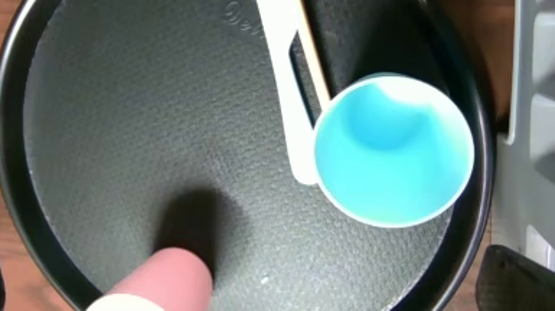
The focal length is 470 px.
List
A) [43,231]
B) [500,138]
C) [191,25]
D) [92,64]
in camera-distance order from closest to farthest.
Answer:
[500,138], [191,25], [92,64], [43,231]

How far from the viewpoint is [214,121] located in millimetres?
335

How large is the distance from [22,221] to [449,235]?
0.326m

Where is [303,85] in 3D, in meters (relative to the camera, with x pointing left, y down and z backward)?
(-0.017, -0.047, -0.310)

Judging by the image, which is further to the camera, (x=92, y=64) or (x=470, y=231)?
(x=92, y=64)

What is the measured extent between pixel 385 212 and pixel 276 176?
0.108 m

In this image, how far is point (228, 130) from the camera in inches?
13.17

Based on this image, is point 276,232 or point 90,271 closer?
point 276,232

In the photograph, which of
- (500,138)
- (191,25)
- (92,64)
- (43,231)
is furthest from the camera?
(43,231)

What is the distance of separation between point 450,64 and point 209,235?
21.0 cm

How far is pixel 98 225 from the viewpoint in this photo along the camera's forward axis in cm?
38.0

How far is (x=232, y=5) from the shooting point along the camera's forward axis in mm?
306

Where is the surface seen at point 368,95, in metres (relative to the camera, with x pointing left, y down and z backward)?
(-0.057, -0.039, -0.301)

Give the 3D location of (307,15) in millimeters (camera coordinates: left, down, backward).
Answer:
(-19, -91, -300)

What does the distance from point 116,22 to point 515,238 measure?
29.5 cm

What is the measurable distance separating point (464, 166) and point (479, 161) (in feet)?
0.252

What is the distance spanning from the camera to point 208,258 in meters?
0.370

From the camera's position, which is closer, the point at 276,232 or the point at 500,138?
the point at 500,138

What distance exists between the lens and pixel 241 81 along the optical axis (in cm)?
32.2

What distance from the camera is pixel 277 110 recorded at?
32.3 cm

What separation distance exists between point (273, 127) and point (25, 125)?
205 mm

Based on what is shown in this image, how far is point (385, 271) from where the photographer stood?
34.6 cm

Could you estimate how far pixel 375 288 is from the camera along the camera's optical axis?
351mm
